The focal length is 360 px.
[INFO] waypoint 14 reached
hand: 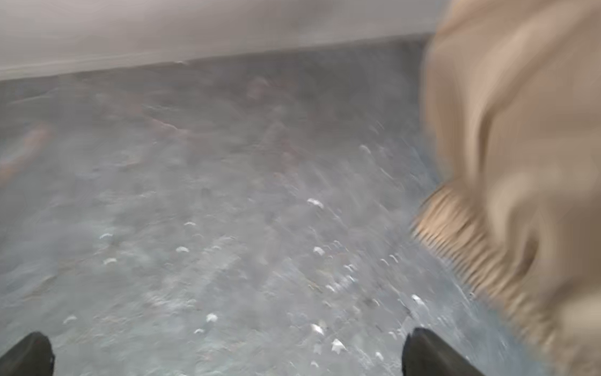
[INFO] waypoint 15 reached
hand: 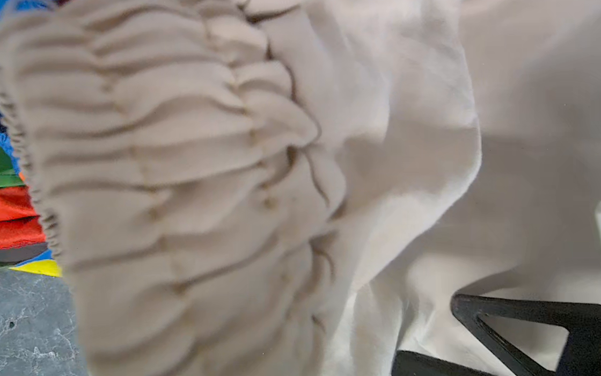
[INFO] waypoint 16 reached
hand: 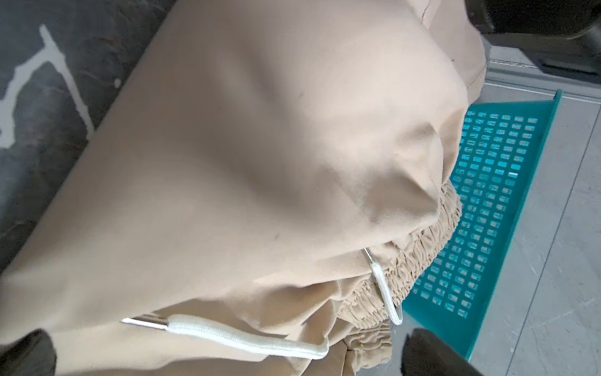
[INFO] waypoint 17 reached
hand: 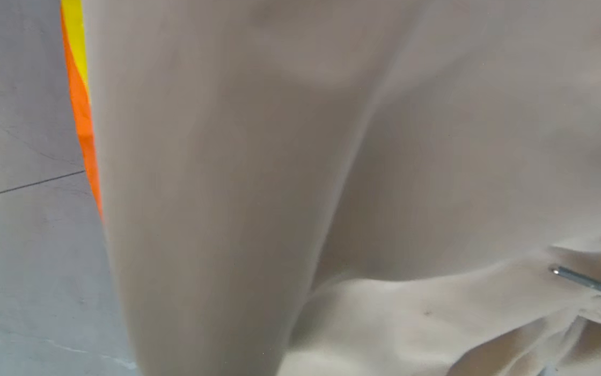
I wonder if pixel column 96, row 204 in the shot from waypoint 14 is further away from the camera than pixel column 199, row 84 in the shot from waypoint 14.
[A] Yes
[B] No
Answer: B
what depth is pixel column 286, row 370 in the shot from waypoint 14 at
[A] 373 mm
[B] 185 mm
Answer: A
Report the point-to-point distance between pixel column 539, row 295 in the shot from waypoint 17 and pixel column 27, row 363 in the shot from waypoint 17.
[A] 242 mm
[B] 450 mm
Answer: B
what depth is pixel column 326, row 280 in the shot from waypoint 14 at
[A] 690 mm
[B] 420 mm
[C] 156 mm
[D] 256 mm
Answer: B
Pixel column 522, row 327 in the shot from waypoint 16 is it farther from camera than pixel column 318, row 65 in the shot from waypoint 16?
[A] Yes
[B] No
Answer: A
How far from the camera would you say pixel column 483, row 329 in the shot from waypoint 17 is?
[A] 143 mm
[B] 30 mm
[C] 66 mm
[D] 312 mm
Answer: A
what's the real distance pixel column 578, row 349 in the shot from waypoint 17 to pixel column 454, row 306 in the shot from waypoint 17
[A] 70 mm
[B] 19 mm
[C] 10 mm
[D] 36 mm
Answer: A
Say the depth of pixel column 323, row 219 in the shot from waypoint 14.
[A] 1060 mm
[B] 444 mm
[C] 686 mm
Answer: B
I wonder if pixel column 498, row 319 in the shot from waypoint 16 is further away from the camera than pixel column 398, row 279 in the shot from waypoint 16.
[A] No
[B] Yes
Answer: B
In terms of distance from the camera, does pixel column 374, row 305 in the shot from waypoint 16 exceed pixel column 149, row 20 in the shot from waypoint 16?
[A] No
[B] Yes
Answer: B
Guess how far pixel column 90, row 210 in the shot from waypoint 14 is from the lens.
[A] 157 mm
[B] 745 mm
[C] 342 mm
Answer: C
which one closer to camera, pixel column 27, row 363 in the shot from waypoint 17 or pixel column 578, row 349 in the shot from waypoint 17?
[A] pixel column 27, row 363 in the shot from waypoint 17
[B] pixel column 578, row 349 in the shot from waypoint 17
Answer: B
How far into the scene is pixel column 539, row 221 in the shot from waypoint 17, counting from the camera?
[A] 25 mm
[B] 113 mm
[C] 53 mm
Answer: B
